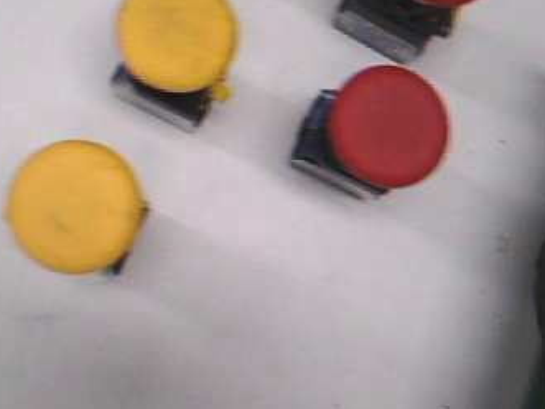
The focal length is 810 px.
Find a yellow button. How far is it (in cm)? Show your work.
Pixel: (175, 20)
Edges: (117, 32), (236, 32)
Apparent size = 236 - 117 = 119 px
Actual size ~ 3.6 cm
Distance from the camera = focal length * actual size / apparent size = 810 * 3.6 / 119 = 24.5 cm
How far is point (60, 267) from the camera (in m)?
0.23
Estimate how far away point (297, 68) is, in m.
0.33
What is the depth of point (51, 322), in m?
0.29
